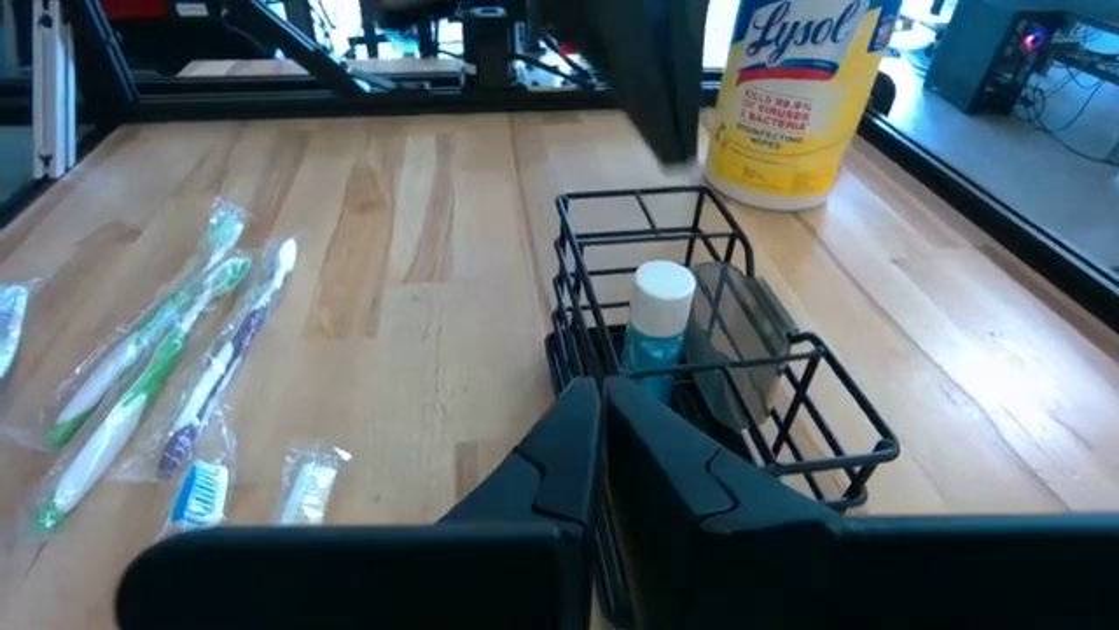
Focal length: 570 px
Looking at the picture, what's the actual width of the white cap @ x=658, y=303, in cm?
2.1cm
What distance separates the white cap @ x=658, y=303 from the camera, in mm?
207mm
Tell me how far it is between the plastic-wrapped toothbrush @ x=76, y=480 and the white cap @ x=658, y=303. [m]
0.264m
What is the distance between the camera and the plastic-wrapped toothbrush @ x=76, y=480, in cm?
24.9cm
